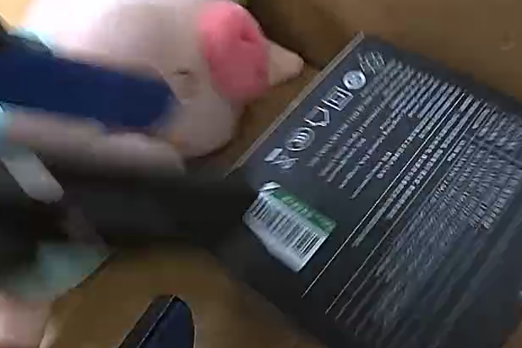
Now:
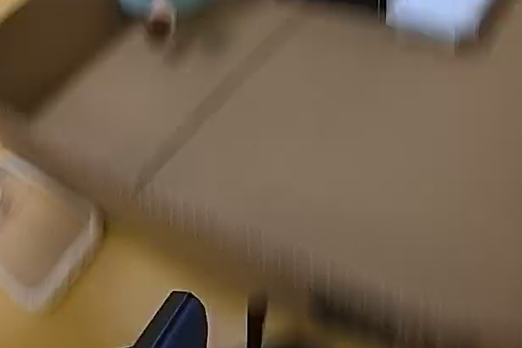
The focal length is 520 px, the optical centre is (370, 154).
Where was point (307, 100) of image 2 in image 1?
out of view
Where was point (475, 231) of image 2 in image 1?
out of view
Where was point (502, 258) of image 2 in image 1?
out of view
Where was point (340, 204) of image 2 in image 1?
out of view
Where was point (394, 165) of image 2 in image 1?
out of view
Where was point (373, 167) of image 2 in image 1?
out of view
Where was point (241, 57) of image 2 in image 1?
out of view
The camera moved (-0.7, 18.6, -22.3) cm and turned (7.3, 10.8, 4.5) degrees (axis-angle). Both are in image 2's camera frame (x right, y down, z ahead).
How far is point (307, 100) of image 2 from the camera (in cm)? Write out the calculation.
Match in image 1: out of view, so can't triangulate
Depth by eye ~ 34.2 cm
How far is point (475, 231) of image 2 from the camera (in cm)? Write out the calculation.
Match in image 1: out of view, so can't triangulate
Depth by eye ~ 26.4 cm
